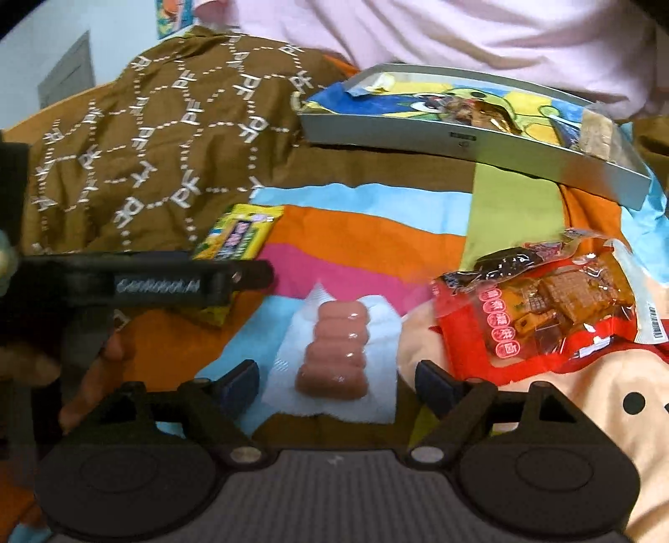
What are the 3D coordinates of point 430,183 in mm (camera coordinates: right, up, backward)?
(76, 87, -235)

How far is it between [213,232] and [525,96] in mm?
450

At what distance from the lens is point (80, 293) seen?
0.089 meters

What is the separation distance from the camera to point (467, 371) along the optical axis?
144 mm

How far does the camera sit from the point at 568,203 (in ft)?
0.641

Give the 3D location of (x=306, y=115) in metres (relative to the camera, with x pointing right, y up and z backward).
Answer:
(-0.031, 0.177, -0.277)

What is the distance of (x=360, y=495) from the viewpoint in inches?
1.72

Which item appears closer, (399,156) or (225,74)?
(399,156)

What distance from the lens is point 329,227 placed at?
228mm

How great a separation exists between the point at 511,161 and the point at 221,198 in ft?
0.870

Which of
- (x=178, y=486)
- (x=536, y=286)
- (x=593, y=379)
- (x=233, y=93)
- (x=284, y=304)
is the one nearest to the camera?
(x=178, y=486)

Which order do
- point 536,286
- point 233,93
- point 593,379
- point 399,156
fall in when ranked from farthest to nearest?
point 233,93, point 399,156, point 536,286, point 593,379

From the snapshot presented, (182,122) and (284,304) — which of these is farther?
(182,122)

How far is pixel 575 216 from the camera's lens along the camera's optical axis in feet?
0.617

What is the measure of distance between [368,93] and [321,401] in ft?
1.303

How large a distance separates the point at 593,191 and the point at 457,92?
0.266 m

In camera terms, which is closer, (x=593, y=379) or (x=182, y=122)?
(x=593, y=379)

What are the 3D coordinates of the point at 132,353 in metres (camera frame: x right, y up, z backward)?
(-0.136, -0.042, -0.171)

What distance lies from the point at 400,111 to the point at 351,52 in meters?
0.180

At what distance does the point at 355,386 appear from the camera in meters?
0.128

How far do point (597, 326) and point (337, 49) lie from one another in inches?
20.11

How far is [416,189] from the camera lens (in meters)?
0.234

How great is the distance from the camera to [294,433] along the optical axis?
132 millimetres
